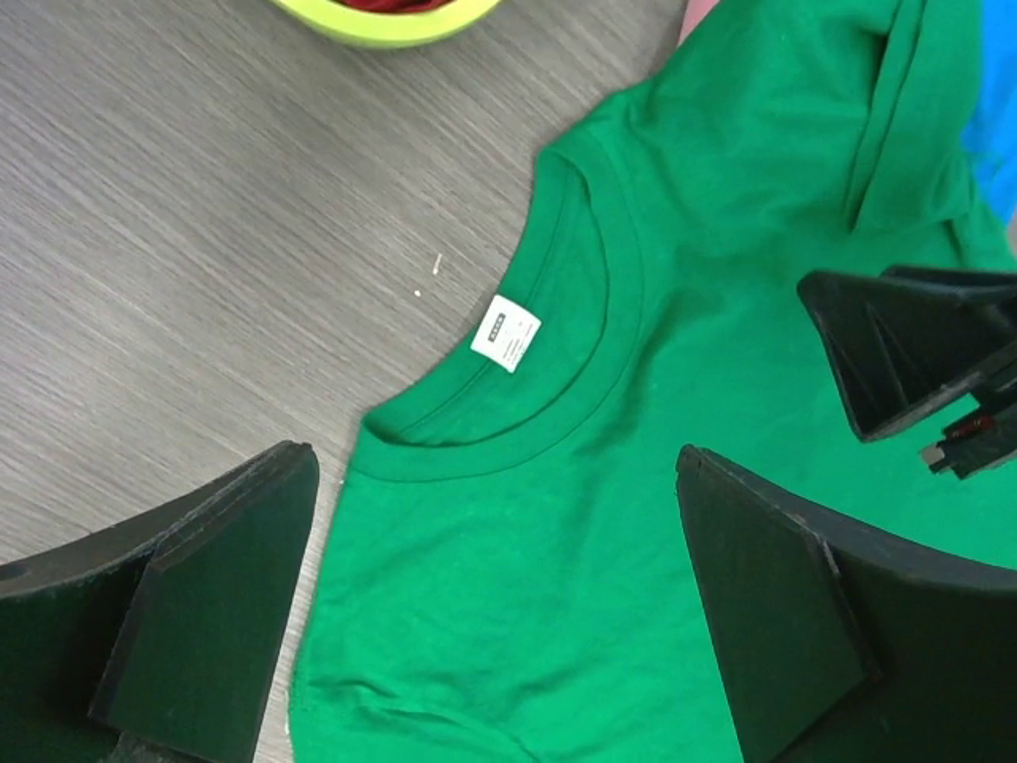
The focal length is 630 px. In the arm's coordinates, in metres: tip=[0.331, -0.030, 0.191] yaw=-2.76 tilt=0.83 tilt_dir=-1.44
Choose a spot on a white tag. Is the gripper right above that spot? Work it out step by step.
White tag: at (506, 333)
Spot straight below the gripper: (408, 394)
Gap right in the image ~ 0.047 m
Gap up in the image ~ 0.031 m
Image right, in the arm's axes = (cos(yaw), sin(yaw)) = (cos(-2.76), sin(-2.76)) = (-0.928, -0.372)
Image up, in the arm's axes = (-sin(yaw), cos(yaw)) = (0.372, -0.928)
Move = gap right * image right + gap up * image up = 0.047 * (-0.928, -0.372) + 0.031 * (0.372, -0.928) = (-0.032, -0.046) m
Goal = tip + move = (0.331, -0.030) + (-0.032, -0.046) = (0.299, -0.076) m
Length of the move = sqrt((-0.032)**2 + (-0.046)**2) = 0.056 m
Lined up (within 0.02 m)? 0.056 >= 0.02, so no
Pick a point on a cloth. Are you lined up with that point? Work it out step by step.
Cloth: at (506, 612)
Spot straight below the gripper: (408, 394)
Gap right in the image ~ 0.052 m
Gap up in the image ~ -0.122 m
Image right, in the arm's axes = (cos(yaw), sin(yaw)) = (cos(-2.76), sin(-2.76)) = (-0.928, -0.372)
Image up, in the arm's axes = (-sin(yaw), cos(yaw)) = (0.372, -0.928)
Move = gap right * image right + gap up * image up = 0.052 * (-0.928, -0.372) + (-0.122) * (0.372, -0.928) = (-0.094, 0.094) m
Goal = tip + move = (0.331, -0.030) + (-0.094, 0.094) = (0.237, 0.064) m
Length of the move = sqrt((-0.094)**2 + 0.094**2) = 0.133 m
Lined up (within 0.02 m)? 0.133 >= 0.02, so no
